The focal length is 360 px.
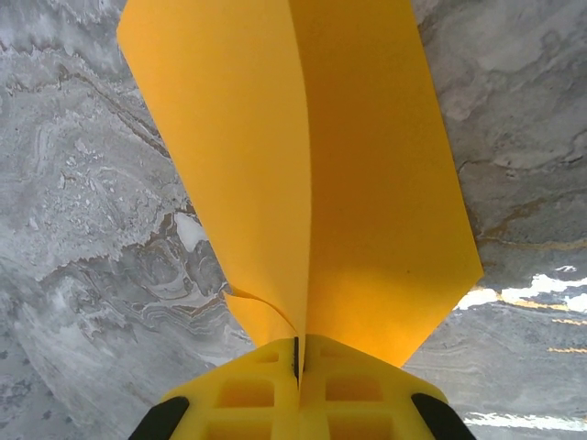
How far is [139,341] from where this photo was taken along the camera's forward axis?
0.788 feet

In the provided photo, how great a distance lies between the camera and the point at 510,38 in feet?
0.225

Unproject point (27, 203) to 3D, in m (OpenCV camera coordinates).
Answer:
(-0.187, -0.012, 0.248)

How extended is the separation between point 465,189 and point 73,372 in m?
0.451

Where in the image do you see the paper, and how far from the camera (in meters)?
[368,183], 0.093 meters

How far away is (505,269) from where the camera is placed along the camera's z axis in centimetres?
8.7

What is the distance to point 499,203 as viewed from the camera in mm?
82

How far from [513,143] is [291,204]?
6.0 cm

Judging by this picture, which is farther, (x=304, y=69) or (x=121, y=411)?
(x=121, y=411)

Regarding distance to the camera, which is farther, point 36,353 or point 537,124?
point 36,353

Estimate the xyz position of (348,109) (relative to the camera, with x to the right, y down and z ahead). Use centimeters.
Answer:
(1.3, -2.7, 8.8)

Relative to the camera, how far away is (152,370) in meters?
0.250

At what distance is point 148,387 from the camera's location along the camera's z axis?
272 millimetres

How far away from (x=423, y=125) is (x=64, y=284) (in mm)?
297

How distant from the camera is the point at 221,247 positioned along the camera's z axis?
0.142 metres

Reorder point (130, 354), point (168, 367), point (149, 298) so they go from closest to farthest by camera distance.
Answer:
1. point (149, 298)
2. point (168, 367)
3. point (130, 354)

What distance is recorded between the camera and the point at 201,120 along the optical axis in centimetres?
12.0
